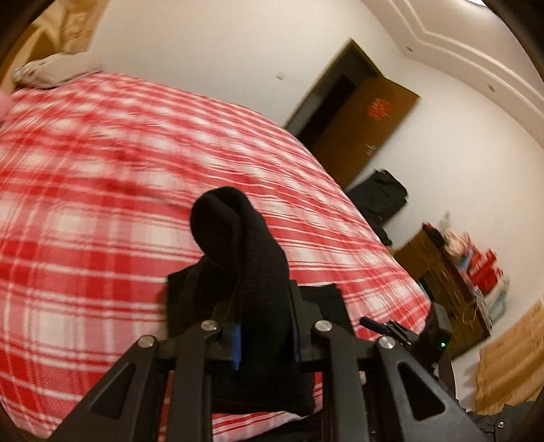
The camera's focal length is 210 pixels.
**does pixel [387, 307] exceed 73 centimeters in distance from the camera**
nope

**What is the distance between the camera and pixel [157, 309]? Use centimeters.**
21.7 centimeters

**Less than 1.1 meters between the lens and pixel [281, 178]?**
yep

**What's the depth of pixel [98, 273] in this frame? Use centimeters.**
19.6 centimeters

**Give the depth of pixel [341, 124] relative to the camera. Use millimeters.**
2813 millimeters

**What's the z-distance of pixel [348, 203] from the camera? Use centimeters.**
103.8 centimeters

